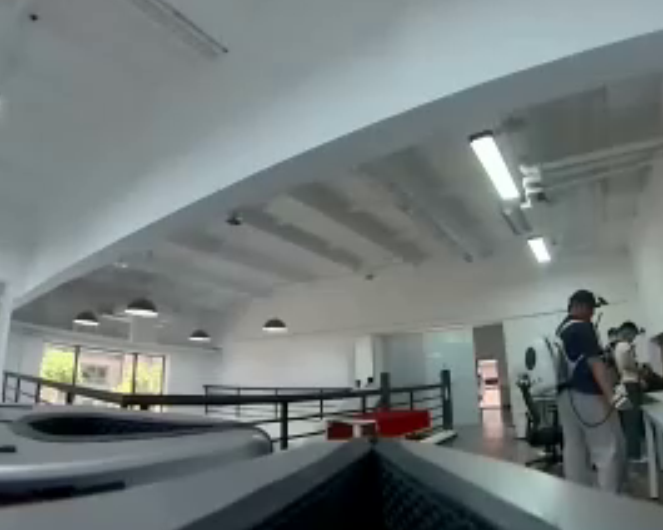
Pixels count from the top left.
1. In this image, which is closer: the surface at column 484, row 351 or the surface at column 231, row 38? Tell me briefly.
Pretty sure it's the surface at column 231, row 38.
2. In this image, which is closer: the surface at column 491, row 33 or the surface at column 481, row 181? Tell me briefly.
Pretty sure it's the surface at column 491, row 33.
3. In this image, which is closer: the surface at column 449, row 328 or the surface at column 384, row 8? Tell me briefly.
Pretty sure it's the surface at column 384, row 8.
